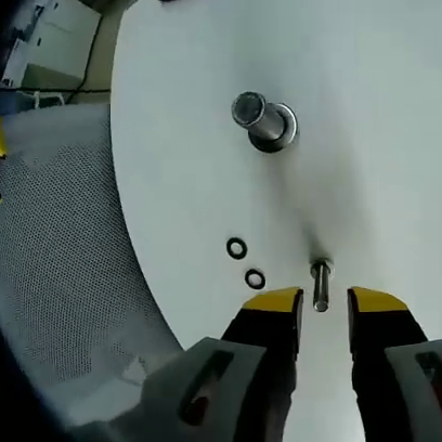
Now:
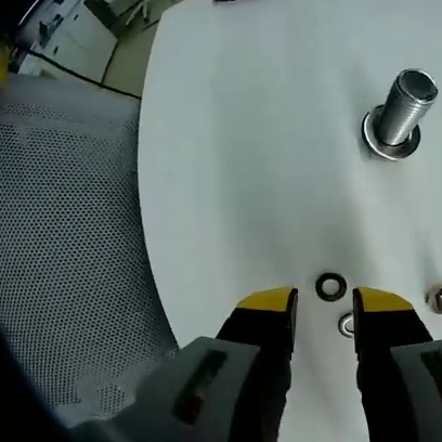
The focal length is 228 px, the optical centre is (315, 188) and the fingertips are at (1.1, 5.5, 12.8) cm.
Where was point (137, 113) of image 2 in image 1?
[107, 114]
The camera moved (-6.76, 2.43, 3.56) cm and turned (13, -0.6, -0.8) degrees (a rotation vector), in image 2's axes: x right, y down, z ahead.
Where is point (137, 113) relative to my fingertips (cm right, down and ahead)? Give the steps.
In image 1: (107, 114)
Lens distortion: too large to triangulate
Depth ≈ 17.2 cm
Right of the camera ≈ -18.4 cm
Down from the camera ≈ -7.8 cm
Offset = (right, down, depth) − fingertips = (-18.4, -7.8, 17.2) − (1.1, 5.5, 12.8) = (-19.5, -13.3, 4.4) cm
Between the fingers? no
